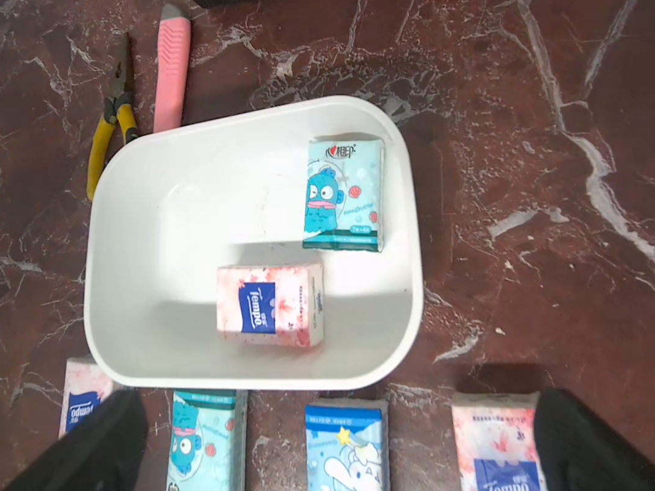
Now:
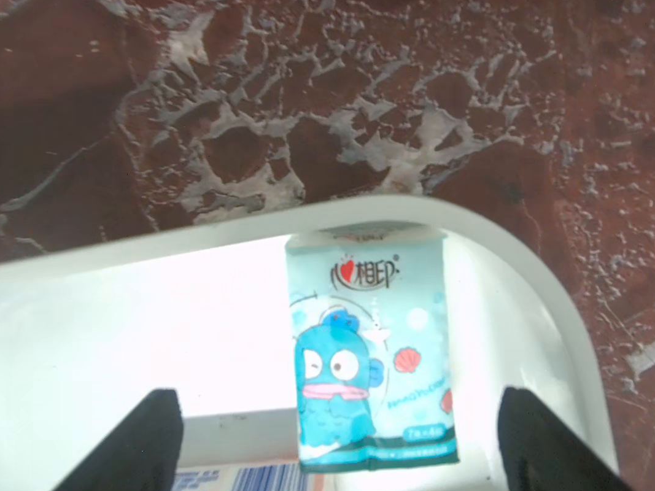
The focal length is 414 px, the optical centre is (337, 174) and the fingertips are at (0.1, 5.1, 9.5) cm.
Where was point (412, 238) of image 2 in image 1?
[363, 138]
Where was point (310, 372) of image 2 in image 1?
[312, 195]
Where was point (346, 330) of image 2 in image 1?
[329, 176]
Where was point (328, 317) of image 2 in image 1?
[322, 170]
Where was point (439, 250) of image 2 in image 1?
[376, 145]
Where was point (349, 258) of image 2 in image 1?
[334, 144]
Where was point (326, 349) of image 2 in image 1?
[319, 184]
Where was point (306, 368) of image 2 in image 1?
[310, 193]
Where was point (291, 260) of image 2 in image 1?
[310, 147]
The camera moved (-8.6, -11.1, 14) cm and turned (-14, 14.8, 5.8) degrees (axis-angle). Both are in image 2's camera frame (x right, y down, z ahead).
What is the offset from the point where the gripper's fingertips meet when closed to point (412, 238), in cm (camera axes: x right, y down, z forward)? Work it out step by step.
Same point in image 1: (363, 138)
Lens distortion: small
With the camera's turn undone = (363, 138) rotated by (14, -14.8, -5.8) degrees = (244, 33)
Disparity in y = 33 - 238 = -205 px
Pixels from centre = 33 - 174 = -141 px
Depth = (focal length * move down - pixels from centre * move ahead) / disparity = (414 * (-11.1) - (-141) * 14) / (-205) = (-4595.4 - (-1974)) / (-205) = -2621.4 / (-205) = 12.8 cm
Right of the camera ~ 2.3 cm
Down from the camera ~ 1.8 cm
From the fingertips = (right, down, depth) - fingertips = (2.3, 1.8, 12.8) - (0.1, 5.1, 9.5) = (2.2, -3.3, 3.3) cm
Would the fingertips close on that exact spot? no
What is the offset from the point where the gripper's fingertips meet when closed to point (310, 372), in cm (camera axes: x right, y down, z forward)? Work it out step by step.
Same point in image 1: (312, 195)
Lens distortion: small
With the camera's turn undone = (312, 195) rotated by (14, -14.8, -5.8) degrees = (196, 99)
Disparity in y = 99 - 372 = -273 px
Pixels from centre = 99 - 174 = -75 px
Depth = (focal length * move down - pixels from centre * move ahead) / disparity = (414 * (-11.1) - (-75) * 14) / (-273) = (-4595.4 - (-1050)) / (-273) = -3545.4 / (-273) = 13.0 cm
Right of the camera ~ -0.8 cm
Down from the camera ~ 5.8 cm
From the fingertips = (right, down, depth) - fingertips = (-0.8, 5.8, 13.0) - (0.1, 5.1, 9.5) = (-0.9, 0.7, 3.5) cm
Would the fingertips close on that exact spot? no
